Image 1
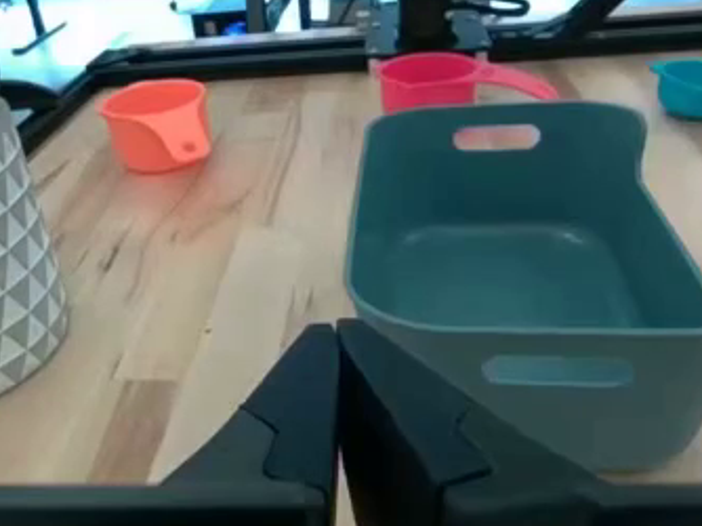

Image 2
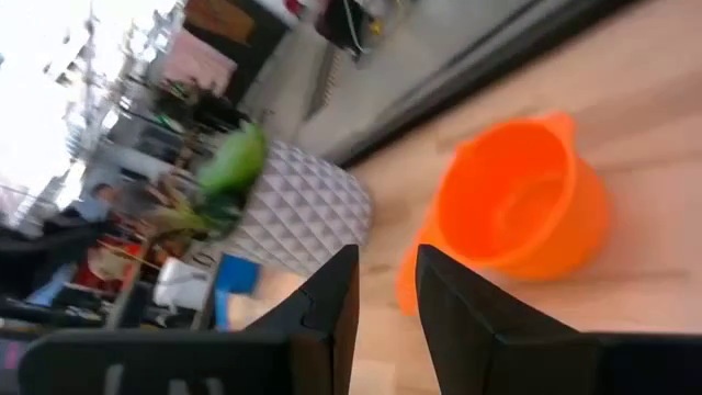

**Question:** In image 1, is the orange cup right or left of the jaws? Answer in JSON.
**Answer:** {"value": "left"}

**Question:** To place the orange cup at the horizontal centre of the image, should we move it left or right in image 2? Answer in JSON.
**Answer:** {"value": "left"}

